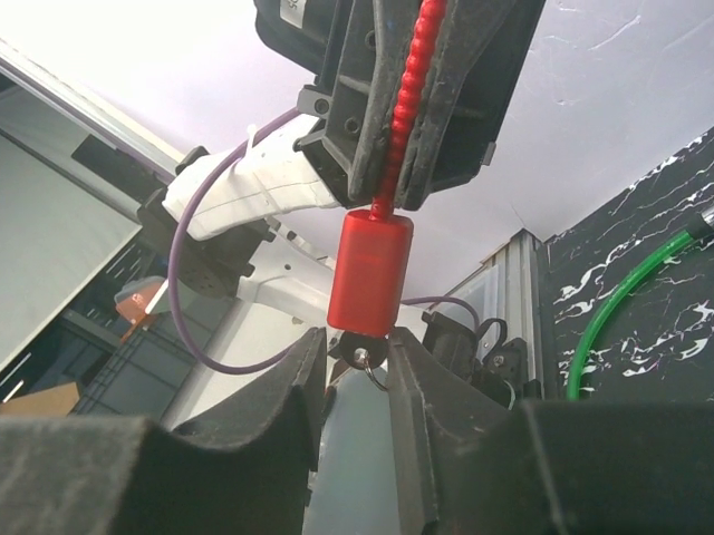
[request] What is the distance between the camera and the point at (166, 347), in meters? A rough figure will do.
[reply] 2.39 meters
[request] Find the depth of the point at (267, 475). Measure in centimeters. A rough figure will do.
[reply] 7 centimeters
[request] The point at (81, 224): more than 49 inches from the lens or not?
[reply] yes
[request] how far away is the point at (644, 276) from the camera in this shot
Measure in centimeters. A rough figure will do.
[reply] 50 centimeters
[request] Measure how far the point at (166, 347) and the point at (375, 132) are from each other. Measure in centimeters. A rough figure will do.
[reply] 250 centimeters
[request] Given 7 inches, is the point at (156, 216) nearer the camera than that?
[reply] no
